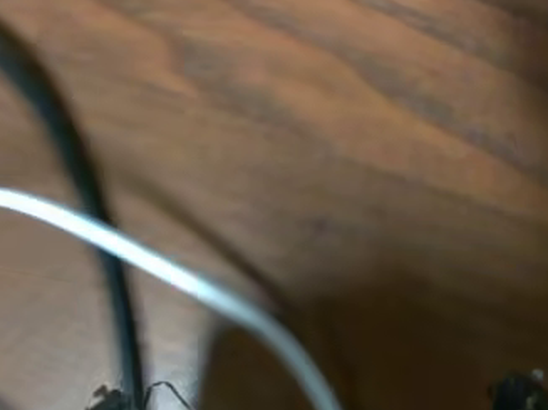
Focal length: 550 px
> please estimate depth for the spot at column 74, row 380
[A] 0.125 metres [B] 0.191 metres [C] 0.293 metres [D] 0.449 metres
A
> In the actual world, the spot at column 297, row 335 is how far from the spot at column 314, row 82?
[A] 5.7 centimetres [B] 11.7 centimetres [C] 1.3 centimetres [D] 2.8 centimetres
A
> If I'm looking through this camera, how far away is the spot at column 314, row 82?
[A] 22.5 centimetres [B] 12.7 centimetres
B
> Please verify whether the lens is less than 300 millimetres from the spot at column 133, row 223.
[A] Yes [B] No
A
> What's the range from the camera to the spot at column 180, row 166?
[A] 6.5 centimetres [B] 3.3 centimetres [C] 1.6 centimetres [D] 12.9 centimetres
D
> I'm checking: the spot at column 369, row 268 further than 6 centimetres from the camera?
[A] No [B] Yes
B
